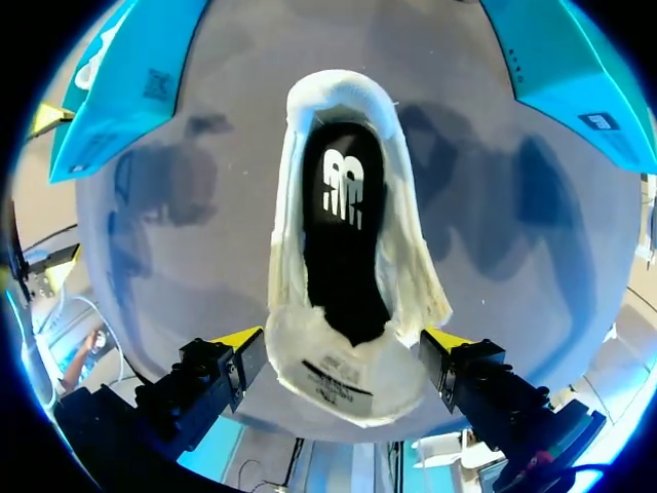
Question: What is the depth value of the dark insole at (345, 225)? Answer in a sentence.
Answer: From where the picture was taken, the dark insole at (345, 225) is about 6.2 inches away.

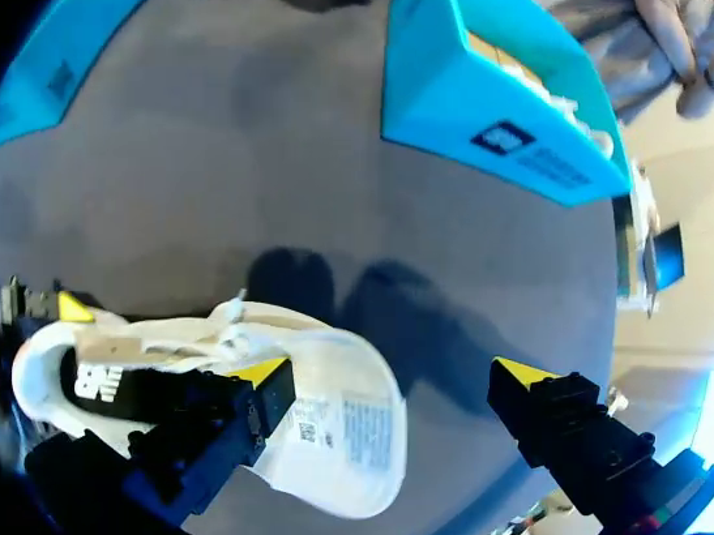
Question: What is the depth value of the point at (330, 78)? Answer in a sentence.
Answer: From where the picture was taken, the point at (330, 78) is about 9.6 inches away.

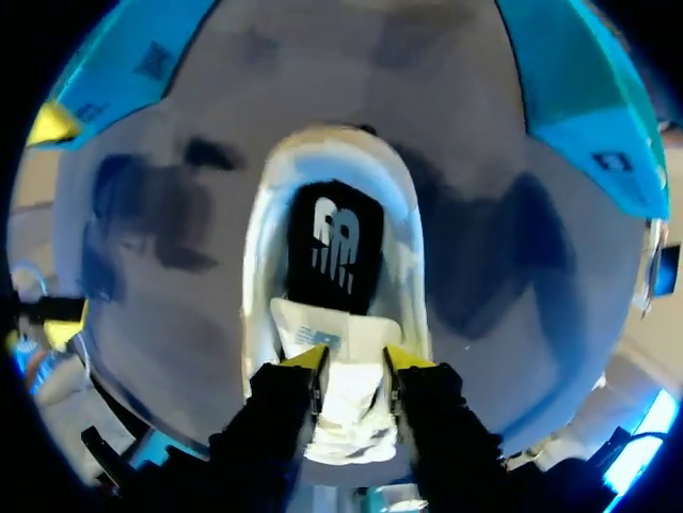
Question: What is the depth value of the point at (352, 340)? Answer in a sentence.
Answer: From where the picture was taken, the point at (352, 340) is about 4.0 inches away.

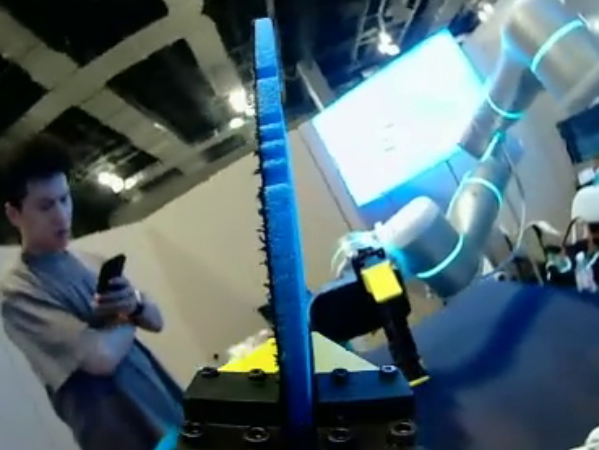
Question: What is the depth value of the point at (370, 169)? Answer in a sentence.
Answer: From where the picture was taken, the point at (370, 169) is about 81.0 inches away.

